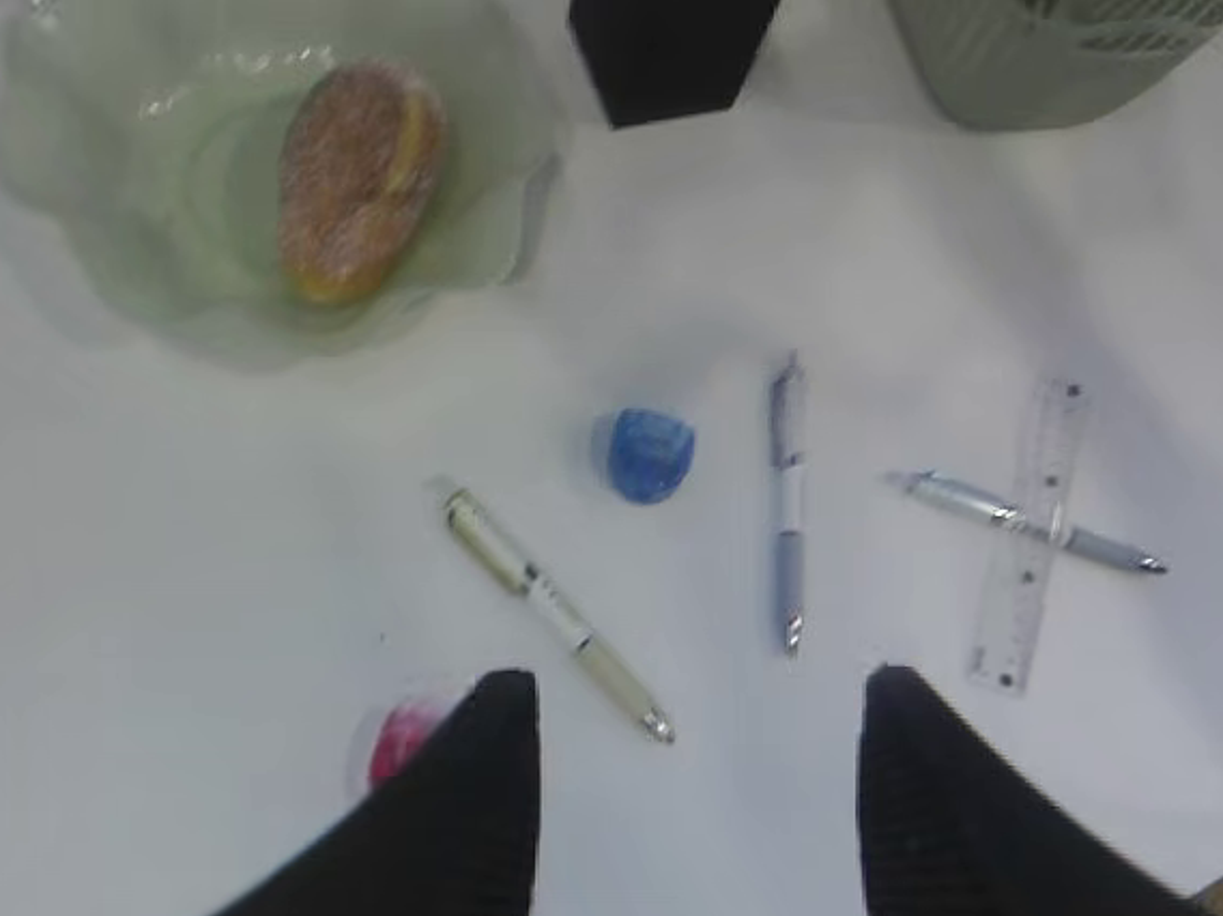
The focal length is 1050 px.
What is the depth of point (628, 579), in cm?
46.2
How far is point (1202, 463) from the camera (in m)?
0.56
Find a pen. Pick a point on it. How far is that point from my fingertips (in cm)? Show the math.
Where the fingertips would meet: pixel (703, 744), depth ~ 12.0 cm
Pen: pixel (488, 542), depth ~ 44.3 cm
Ahead = object depth - fingertip depth = 44.3 - 12.0 = 32.3 cm
Right of the fingertips ~ -8.4 cm
Down from the fingertips ~ 0.1 cm
Total distance = sqrt(ahead**2 + right**2 + down**2) = sqrt(32.3**2 + (-8.4)**2 + 0.1**2) = 33.4 cm
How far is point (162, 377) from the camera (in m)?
0.44
